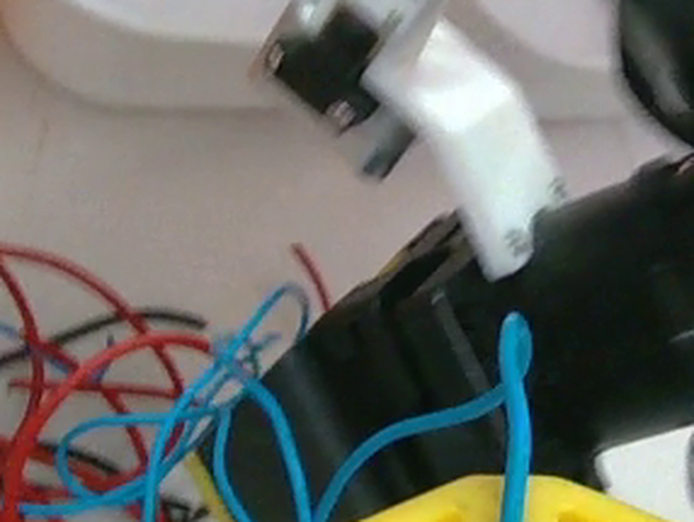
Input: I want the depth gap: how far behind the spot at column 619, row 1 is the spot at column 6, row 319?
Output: Just about 7.1 in.
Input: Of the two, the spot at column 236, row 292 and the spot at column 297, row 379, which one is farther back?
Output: I'd go with the spot at column 236, row 292.
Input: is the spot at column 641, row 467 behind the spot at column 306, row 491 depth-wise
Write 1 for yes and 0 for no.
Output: 1
